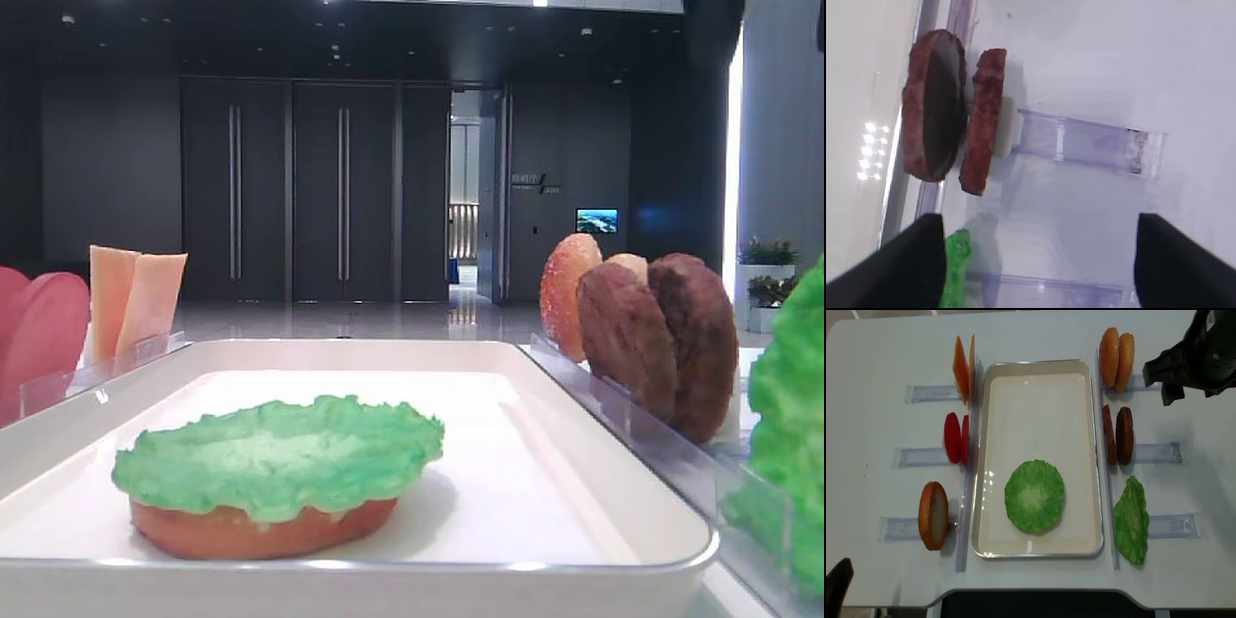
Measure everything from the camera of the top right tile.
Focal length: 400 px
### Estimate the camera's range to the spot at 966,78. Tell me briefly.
It's about 0.290 m away.

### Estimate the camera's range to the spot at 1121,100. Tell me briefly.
It's about 0.314 m away.

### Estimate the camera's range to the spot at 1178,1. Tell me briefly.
It's about 0.315 m away.

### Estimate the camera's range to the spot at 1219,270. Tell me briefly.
It's about 0.084 m away.

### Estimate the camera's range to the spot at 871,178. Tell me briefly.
It's about 0.292 m away.

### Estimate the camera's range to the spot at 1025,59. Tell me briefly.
It's about 0.303 m away.

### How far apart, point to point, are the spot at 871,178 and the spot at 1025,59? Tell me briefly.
Close to 0.142 m.

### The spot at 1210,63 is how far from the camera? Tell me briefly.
Looks like 0.321 m.

